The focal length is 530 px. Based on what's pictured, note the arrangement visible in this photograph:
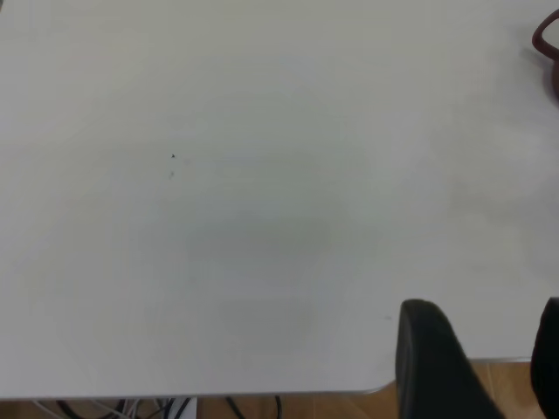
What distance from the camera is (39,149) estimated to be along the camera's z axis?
1.793 feet

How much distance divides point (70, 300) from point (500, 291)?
384mm

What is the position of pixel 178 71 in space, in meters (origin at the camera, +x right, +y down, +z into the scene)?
(-0.118, -0.160, 0.593)

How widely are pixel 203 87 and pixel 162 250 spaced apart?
193 millimetres

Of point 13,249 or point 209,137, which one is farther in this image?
point 209,137

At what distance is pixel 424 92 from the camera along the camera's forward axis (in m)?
0.583

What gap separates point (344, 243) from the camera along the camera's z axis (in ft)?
1.653

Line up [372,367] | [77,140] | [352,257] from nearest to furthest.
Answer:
[372,367] → [352,257] → [77,140]

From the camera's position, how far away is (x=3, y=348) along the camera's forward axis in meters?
0.459

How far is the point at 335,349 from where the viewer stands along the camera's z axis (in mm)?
461

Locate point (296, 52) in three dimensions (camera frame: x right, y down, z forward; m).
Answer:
(0.012, -0.185, 0.607)

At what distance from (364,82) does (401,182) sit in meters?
0.130

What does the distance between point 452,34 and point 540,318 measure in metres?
0.334

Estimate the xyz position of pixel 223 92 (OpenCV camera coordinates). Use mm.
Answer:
(-68, -134, 581)

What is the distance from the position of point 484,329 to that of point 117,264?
333 mm

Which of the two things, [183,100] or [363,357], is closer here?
[363,357]

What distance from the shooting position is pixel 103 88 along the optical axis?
0.581 m

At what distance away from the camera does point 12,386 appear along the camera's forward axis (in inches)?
17.55

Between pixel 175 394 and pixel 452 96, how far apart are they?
41.1 centimetres

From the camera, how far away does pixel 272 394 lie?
1.467 ft

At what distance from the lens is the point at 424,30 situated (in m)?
0.623

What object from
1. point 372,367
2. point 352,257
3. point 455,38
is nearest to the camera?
point 372,367
